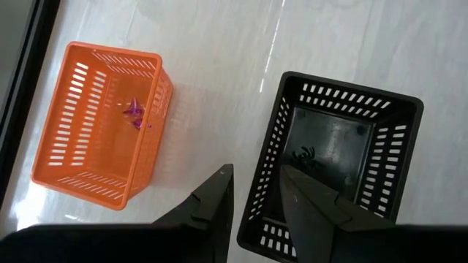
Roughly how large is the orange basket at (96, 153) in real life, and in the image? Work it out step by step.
Physical size ~ 15.2 cm
Edges: (84, 198), (125, 50)
Size in pixels = sqrt((125 - 84)**2 + (198 - 50)**2) = 154 px
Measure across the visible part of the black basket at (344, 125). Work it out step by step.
Physical size ~ 11.3 cm
Edges: (259, 157), (402, 193)
Size in pixels = sqrt((402 - 259)**2 + (193 - 157)**2) = 147 px
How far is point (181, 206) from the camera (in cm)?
6.7
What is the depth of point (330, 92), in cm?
21.1
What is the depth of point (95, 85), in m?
0.28
